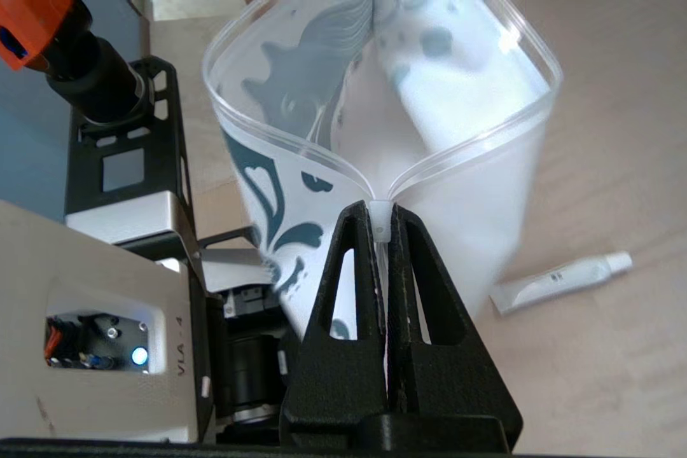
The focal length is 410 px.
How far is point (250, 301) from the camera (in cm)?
86.7
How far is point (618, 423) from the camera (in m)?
0.190
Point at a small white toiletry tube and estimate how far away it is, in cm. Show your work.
Position in the image: (561, 281)
Edge pixels: (492, 302), (631, 258)
Apparent span = sqrt((631 - 492)**2 + (302 - 258)**2) = 146 px
True span ~ 7.6 cm
Depth = focal length * true span / apparent span = 410 * 7.6 / 146 = 21.3 cm
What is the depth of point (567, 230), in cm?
23.1
